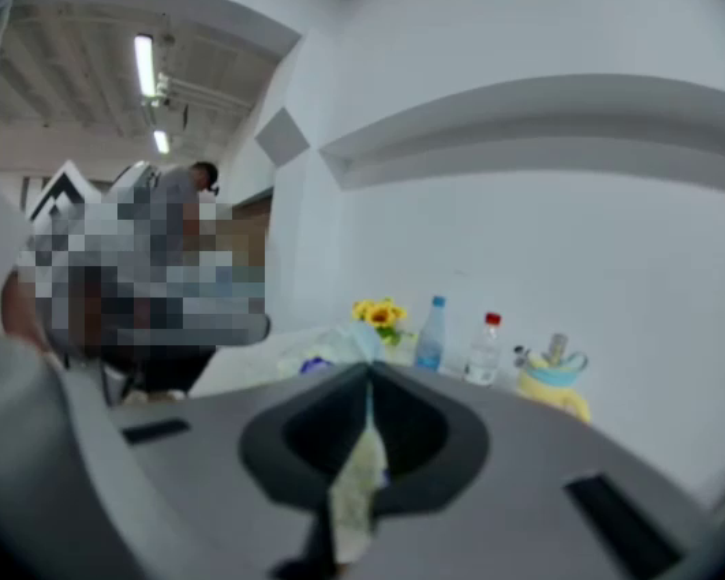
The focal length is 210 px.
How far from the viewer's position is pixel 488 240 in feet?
1.552

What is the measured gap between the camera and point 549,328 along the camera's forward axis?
1.263 feet

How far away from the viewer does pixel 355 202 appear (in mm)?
811

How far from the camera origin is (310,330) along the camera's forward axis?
733 mm

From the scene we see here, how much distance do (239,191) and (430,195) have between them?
221.9 cm

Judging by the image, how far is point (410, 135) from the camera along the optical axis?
0.565 metres

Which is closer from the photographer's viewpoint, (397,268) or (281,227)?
(397,268)

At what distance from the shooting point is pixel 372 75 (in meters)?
0.493

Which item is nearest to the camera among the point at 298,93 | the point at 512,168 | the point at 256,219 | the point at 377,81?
the point at 512,168

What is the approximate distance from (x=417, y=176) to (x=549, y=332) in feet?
1.916

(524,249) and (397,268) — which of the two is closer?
(524,249)

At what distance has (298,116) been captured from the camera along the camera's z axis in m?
0.642

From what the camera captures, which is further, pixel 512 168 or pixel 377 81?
pixel 377 81

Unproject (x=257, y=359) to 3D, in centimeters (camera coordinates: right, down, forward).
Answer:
(-27.8, 19.0, 51.2)

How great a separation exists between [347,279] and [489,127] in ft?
2.432

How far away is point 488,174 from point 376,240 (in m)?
0.433

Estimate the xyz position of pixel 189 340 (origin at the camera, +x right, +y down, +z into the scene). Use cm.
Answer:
(-10.5, 3.3, 10.5)

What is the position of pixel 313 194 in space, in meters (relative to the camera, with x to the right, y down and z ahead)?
(-0.206, -0.392, 0.783)

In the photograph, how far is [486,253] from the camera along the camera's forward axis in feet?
1.572

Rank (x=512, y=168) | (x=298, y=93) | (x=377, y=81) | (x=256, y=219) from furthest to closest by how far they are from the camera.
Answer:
(x=256, y=219) → (x=298, y=93) → (x=377, y=81) → (x=512, y=168)

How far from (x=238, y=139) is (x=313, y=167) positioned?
9.459 ft

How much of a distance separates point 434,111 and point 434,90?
5.9 cm

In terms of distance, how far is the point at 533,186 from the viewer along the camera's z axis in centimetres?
37.1
